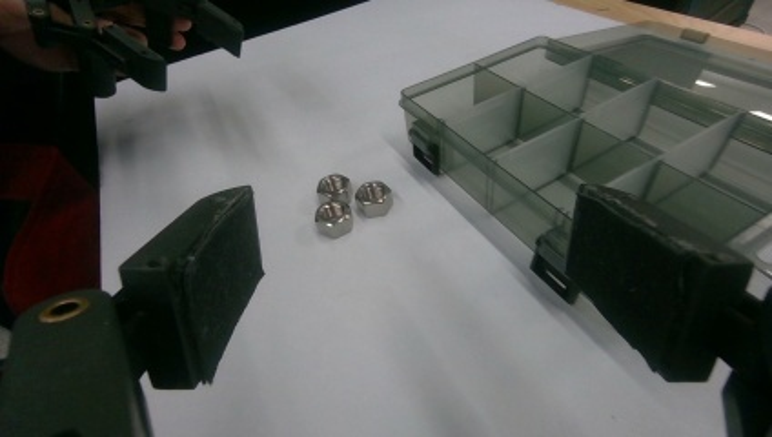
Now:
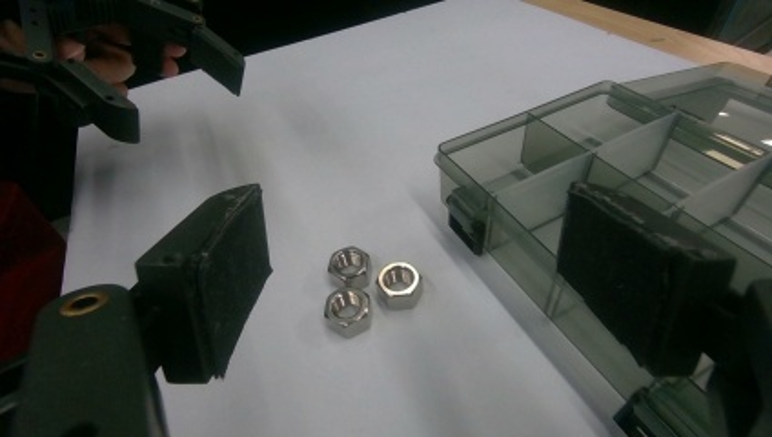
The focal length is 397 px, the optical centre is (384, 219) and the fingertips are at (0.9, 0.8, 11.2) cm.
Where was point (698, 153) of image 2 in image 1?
[614, 89]
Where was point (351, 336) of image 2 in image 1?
[336, 236]
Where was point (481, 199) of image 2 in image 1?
[434, 126]
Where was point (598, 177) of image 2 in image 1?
[532, 109]
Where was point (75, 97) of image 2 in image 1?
[116, 54]
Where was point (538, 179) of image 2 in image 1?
[479, 108]
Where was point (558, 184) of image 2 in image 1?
[497, 114]
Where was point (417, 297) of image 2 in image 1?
[388, 207]
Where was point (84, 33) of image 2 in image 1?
[110, 15]
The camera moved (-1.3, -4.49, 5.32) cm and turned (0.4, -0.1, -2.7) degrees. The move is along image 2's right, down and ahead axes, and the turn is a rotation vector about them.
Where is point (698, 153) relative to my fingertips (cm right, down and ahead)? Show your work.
Same point in image 1: (614, 89)
Lens distortion: small
Corrected for the turn = (614, 89) rotated by (-0.4, 0.1, 2.7) degrees = (620, 103)
Shift in x = 620 - 698 = -78 px
Pixels from centre = 620 - 384 = 236 px
Depth = (focal length · move right - pixels from centre · move ahead) / shift = (397 · (-1.3) - 236 · 5.32) / (-78) = (-516.1 - 1255.52) / (-78) = -1771.62 / (-78) = 22.7 cm
Right of the camera ≈ 18.2 cm
Down from the camera ≈ -3.8 cm
Offset = (right, down, depth) - fingertips = (18.2, -3.8, 22.7) - (0.9, 0.8, 11.2) = (17.3, -4.6, 11.5) cm
Between the fingers? no
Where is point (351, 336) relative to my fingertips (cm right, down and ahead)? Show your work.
Same point in image 1: (336, 236)
Lens distortion: small
Corrected for the turn = (336, 236) rotated by (-0.4, 0.1, 2.7) degrees = (336, 237)
Shift in y = 237 - 336 = -99 px
Pixels from centre = 237 - 219 = 18 px
Depth = (focal length · move down - pixels from centre · move ahead) / shift = (397 · (-4.49) - 18 · 5.32) / (-99) = (-1782.53 - 95.76) / (-99) = -1878.29 / (-99) = 19.0 cm
Right of the camera = (x - centre x) · depth / focal length = (351 - 384) · 19.0 / 397 = -1.6 cm
Down from the camera = (y - centre y) · depth / focal length = (336 - 219) · 19.0 / 397 = 5.6 cm
Offset = (right, down, depth) - fingertips = (-1.6, 5.6, 19.0) - (0.9, 0.8, 11.2) = (-2.5, 4.8, 7.8) cm
Between the fingers? no
